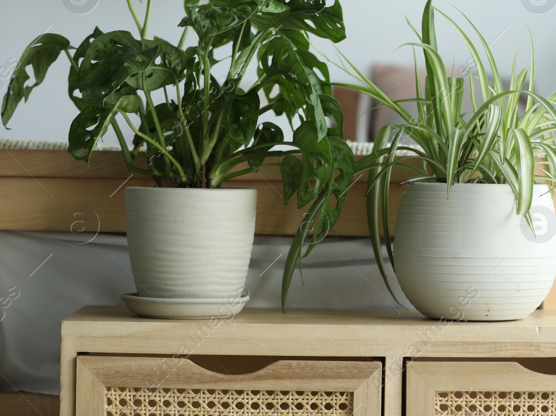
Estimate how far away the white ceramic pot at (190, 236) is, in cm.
285.0
